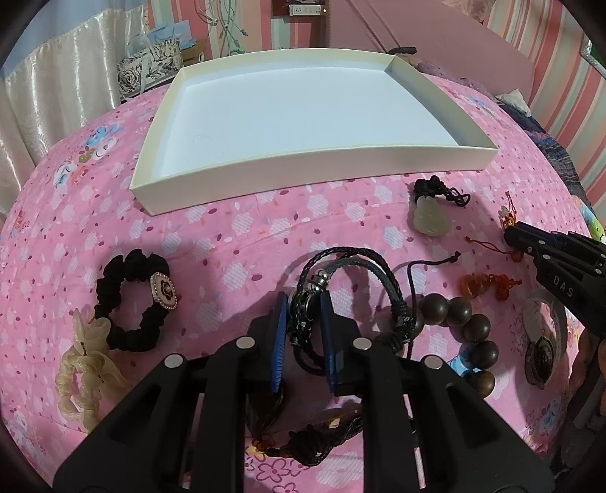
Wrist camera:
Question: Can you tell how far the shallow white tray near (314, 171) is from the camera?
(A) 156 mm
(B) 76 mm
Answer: A

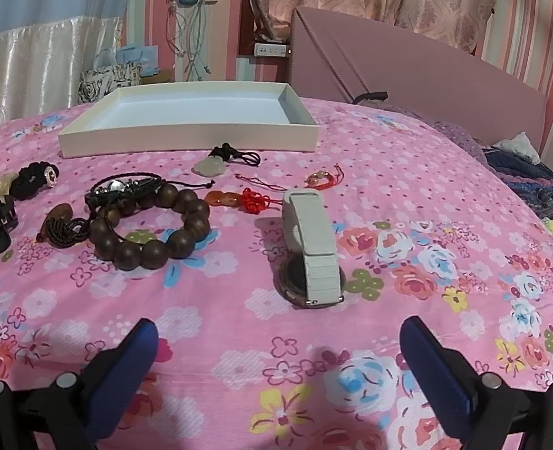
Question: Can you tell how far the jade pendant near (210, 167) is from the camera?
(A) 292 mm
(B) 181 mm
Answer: A

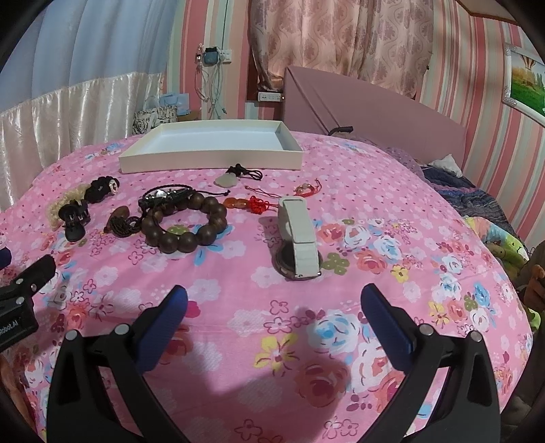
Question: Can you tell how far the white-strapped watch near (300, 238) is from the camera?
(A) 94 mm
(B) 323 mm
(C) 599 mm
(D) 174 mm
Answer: D

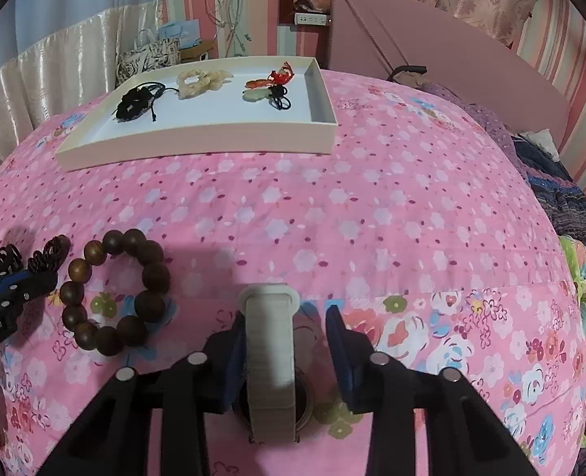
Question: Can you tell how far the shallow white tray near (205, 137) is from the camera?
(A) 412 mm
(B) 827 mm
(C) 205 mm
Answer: C

